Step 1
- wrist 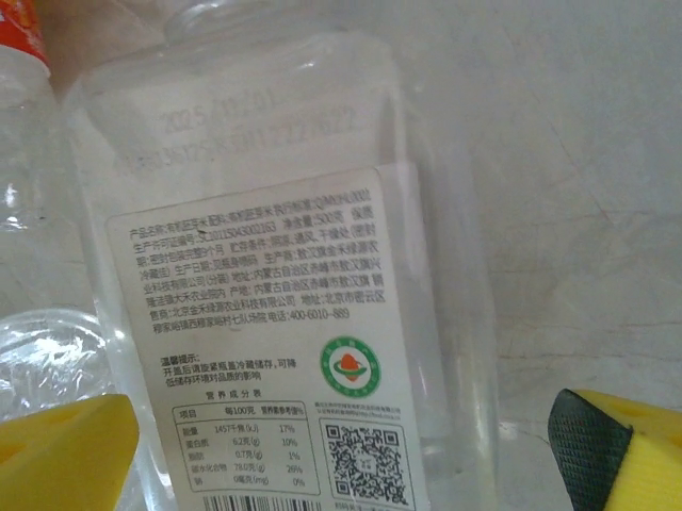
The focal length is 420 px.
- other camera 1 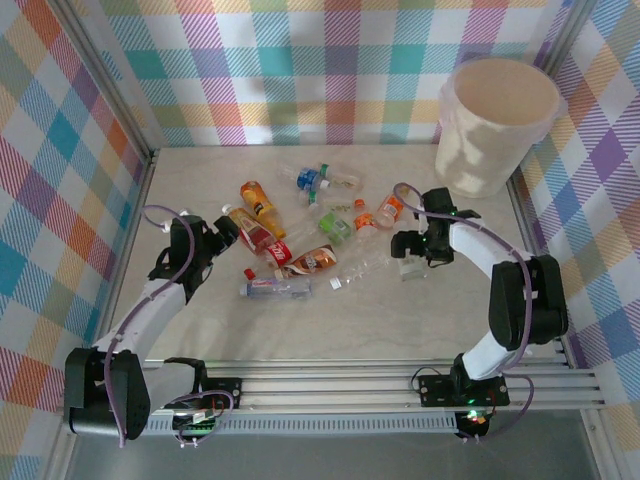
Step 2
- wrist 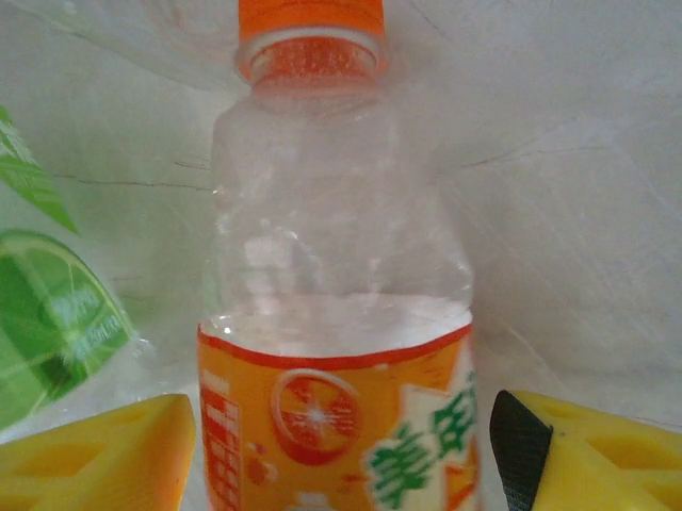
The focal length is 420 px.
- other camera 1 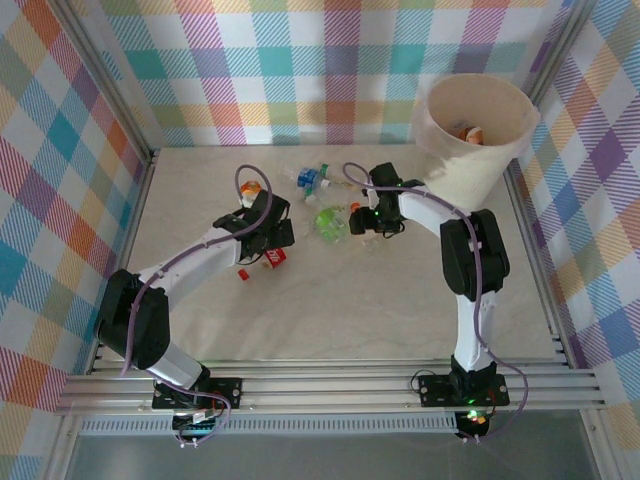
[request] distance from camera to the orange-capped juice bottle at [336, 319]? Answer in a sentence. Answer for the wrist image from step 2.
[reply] The depth of the orange-capped juice bottle at [336, 319] is 6.6cm.
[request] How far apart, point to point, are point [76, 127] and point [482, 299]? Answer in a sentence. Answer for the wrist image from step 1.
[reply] Point [482, 299] lies at a distance from point [76, 127] of about 14.6cm.
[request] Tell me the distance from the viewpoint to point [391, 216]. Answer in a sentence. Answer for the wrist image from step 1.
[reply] Point [391, 216] lies at roughly 12.7cm from the camera.
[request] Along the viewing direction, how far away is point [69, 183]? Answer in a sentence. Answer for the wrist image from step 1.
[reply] The camera sees point [69, 183] at a depth of 14.6cm.
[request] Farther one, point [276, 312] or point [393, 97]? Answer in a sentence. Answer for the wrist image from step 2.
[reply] Between point [276, 312] and point [393, 97], the greater distance from the camera belongs to point [393, 97].
